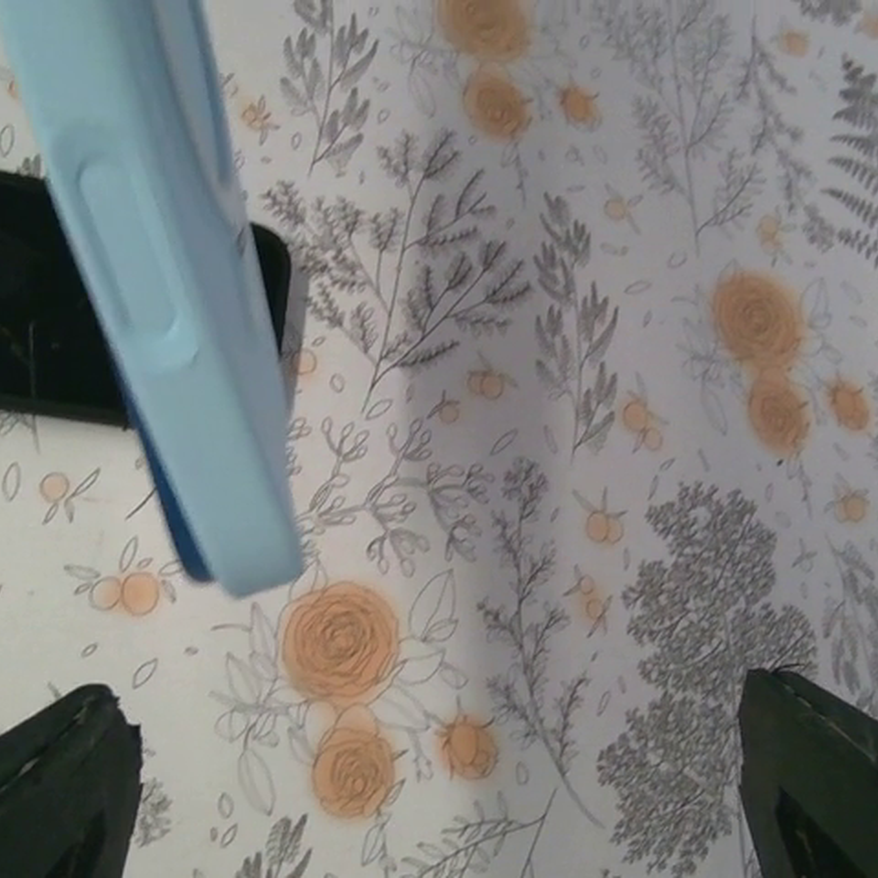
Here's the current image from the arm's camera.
Estimate the gripper-frame move that brings the fingertips to the light blue phone case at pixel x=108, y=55. [cm]
3.4 to the left; 7.3 up; 1.3 forward
